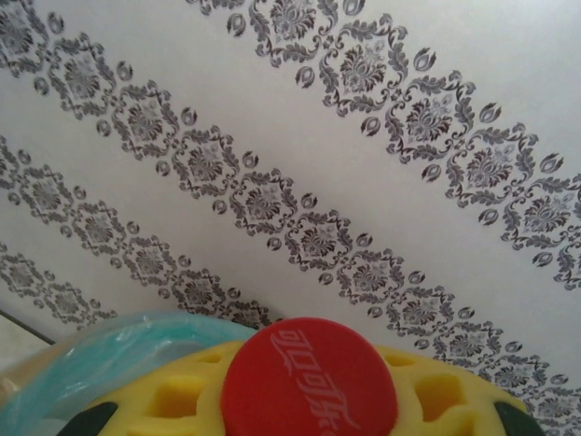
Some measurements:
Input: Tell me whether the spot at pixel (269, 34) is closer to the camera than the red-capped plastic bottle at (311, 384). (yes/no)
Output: no
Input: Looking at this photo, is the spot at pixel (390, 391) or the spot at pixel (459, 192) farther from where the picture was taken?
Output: the spot at pixel (459, 192)
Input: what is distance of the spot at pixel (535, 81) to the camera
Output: approximately 24.1cm
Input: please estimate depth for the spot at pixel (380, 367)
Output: approximately 7.0cm
